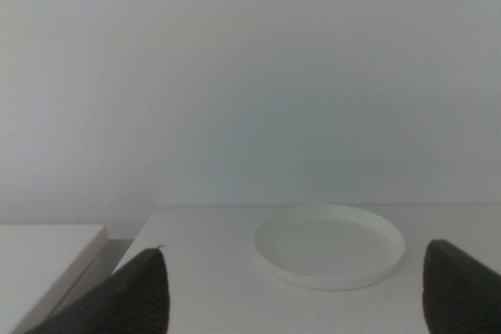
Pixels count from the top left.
Find the left/right offset of the white bowl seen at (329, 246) relative to the tips of the gripper.
Roughly 5.8 cm right.
how far forward along the approach axis is the white bowl relative to the finger tips
Approximately 36.5 cm.
